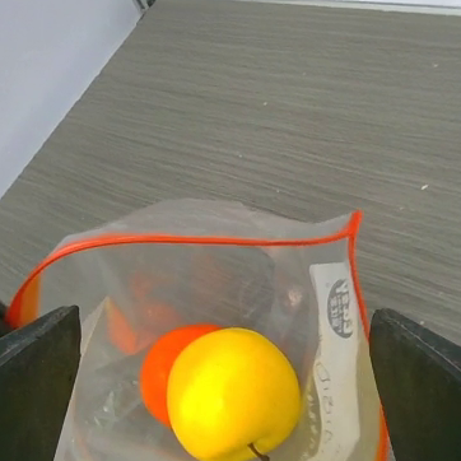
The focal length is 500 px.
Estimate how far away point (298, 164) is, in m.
0.49
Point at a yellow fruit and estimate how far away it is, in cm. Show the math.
Pixel: (232, 390)
Edge pixels: (168, 405), (298, 387)
Apparent size = sqrt((298 - 168)^2 + (405 - 387)^2) = 131 px
Actual size: about 7.9 cm
Depth = focal length * actual size / apparent size = 500 * 7.9 / 131 = 30.2 cm
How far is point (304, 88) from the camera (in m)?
0.54
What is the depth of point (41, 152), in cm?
64.1
